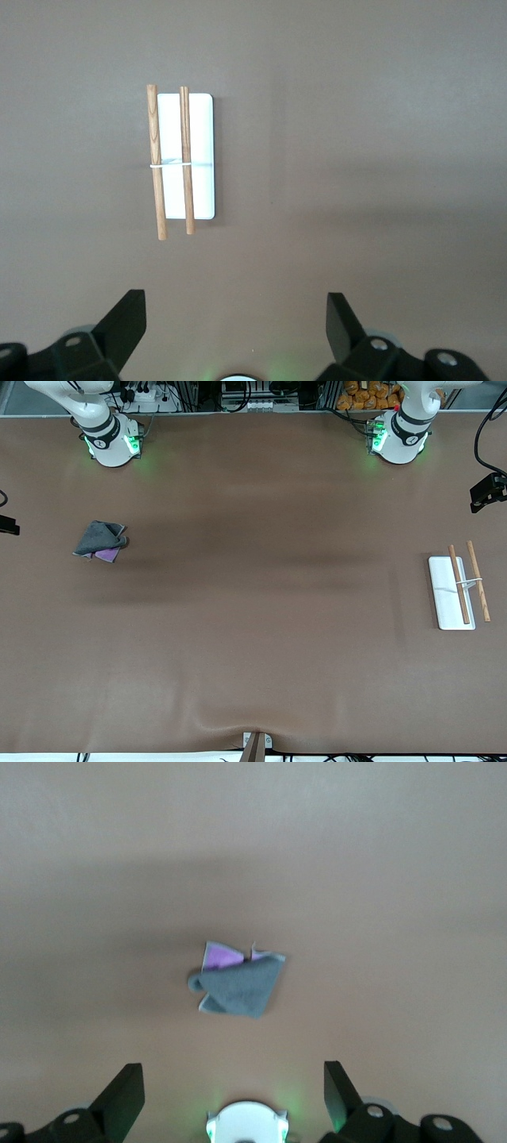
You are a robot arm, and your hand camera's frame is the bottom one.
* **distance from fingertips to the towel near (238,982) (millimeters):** 371
